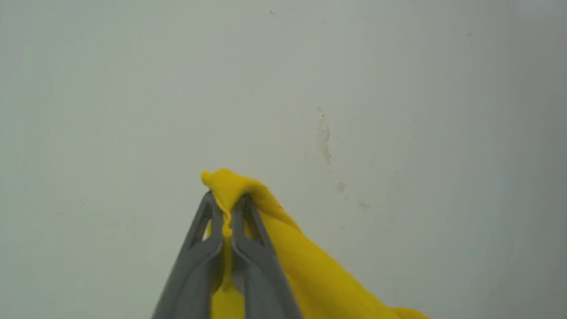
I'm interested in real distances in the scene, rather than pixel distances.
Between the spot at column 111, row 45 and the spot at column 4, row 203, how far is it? 214 mm
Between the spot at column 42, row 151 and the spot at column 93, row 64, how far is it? 116 mm
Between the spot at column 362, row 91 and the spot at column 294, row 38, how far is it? 130 mm
